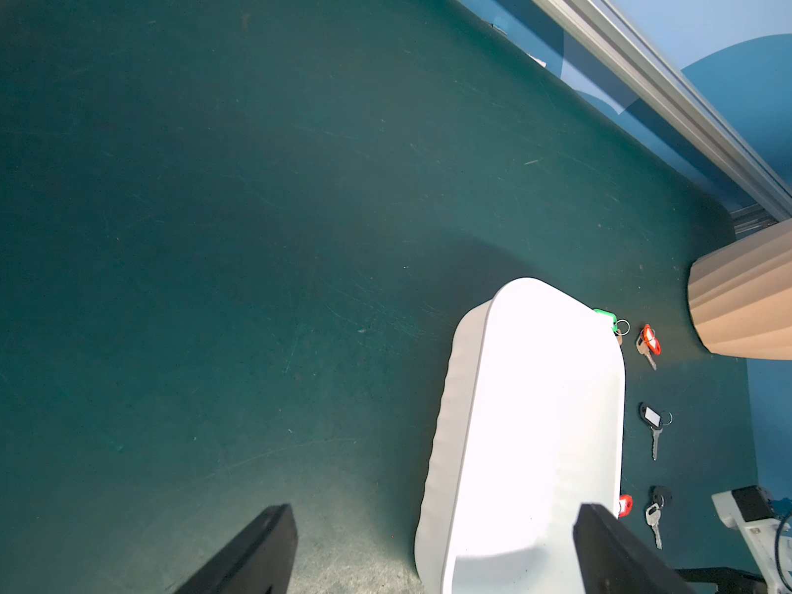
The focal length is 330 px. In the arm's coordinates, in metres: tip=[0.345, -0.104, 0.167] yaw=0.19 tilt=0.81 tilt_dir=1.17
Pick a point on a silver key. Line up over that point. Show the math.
Silver key: pixel (654, 508)
Going straight down, the gripper lands at: (321, 428)
Offset right in the image ~ 0.392 m
Offset up in the image ~ -0.114 m
Image right, in the arm's axes = (cos(yaw), sin(yaw)) = (cos(0.19), sin(0.19)) = (0.982, 0.189)
Image up, in the arm's axes = (-sin(yaw), cos(yaw)) = (-0.189, 0.982)
Move = offset right * image right + offset up * image up = 0.392 * (0.982, 0.189) + (-0.114) * (-0.189, 0.982) = (0.406, -0.038) m
Goal = tip + move = (0.345, -0.104) + (0.406, -0.038) = (0.751, -0.142) m
Distance to move = sqrt(0.406**2 + (-0.038)**2) = 0.408 m
Lined up before moving (within 0.02 m)? 0.408 >= 0.02, so no
